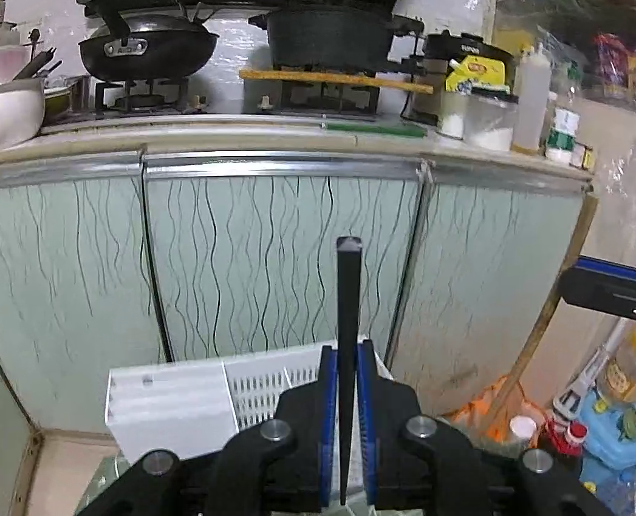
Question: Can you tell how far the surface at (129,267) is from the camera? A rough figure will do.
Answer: The surface at (129,267) sits about 57 cm away.

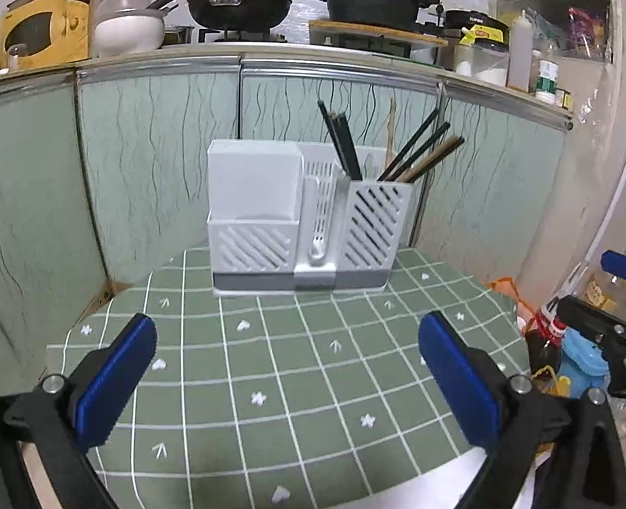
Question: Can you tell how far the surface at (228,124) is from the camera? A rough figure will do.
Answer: The surface at (228,124) sits about 65 cm away.

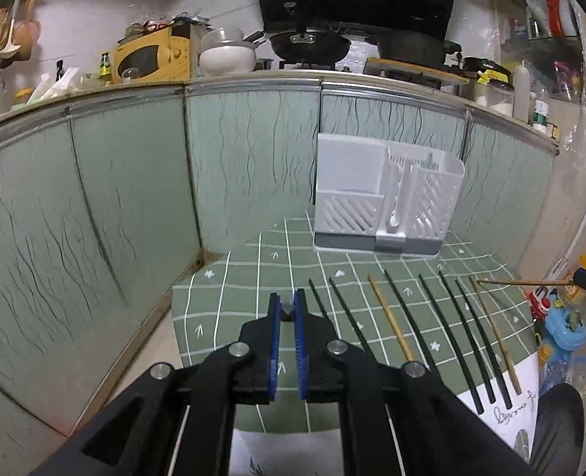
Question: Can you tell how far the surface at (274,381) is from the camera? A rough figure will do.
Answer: The surface at (274,381) sits about 7 cm away.

